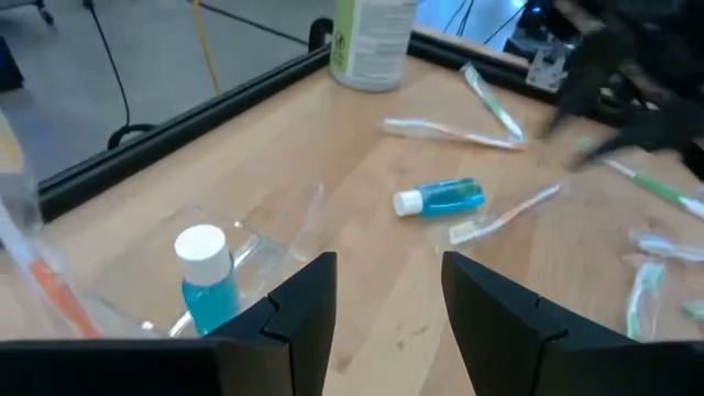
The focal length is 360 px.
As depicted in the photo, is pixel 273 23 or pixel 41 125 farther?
pixel 273 23

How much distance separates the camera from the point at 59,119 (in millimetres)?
1669

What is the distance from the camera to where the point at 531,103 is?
54.9 cm

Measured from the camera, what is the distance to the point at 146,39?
2377 millimetres

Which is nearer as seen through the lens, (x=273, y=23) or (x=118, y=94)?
(x=118, y=94)

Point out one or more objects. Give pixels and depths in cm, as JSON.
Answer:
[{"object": "small blue bottle", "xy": [207, 278], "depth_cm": 17.2}]

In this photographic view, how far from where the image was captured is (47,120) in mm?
1651

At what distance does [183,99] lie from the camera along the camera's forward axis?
1.927 metres

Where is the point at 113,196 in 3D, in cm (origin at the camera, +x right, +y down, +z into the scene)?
(-20.7, -0.4, 30.3)

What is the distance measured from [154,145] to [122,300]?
0.157 m

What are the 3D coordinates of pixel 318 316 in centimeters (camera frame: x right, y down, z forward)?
(-0.8, 2.5, 7.8)

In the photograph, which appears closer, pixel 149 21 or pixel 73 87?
pixel 73 87

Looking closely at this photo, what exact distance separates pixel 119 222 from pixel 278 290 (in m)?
0.268

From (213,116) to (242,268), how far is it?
19.7cm

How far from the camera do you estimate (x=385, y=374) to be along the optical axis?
22.8cm

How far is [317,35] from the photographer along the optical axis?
0.600m

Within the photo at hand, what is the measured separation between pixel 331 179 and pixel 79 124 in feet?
6.064

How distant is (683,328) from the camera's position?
286mm
